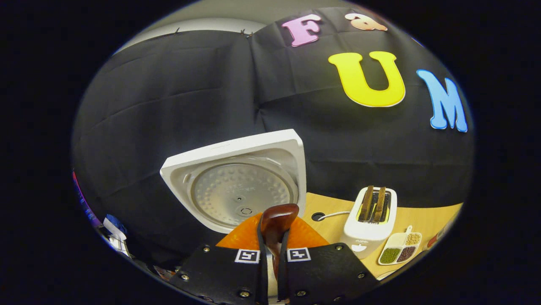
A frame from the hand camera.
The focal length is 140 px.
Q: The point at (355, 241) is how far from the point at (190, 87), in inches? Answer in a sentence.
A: The actual distance between the point at (190, 87) and the point at (355, 241) is close to 36.9 in.
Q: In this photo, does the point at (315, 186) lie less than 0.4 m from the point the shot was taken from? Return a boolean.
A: false
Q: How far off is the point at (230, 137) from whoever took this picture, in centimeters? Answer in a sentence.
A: In camera coordinates, the point at (230, 137) has a depth of 73.6 cm.
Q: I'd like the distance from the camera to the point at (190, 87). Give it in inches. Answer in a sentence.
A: The z-distance from the camera to the point at (190, 87) is 21.3 in.
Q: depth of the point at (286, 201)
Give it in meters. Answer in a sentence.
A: The camera sees the point at (286, 201) at a depth of 0.217 m.
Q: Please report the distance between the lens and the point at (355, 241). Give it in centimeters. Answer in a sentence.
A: Measured from the camera, the point at (355, 241) is 19.2 cm away.
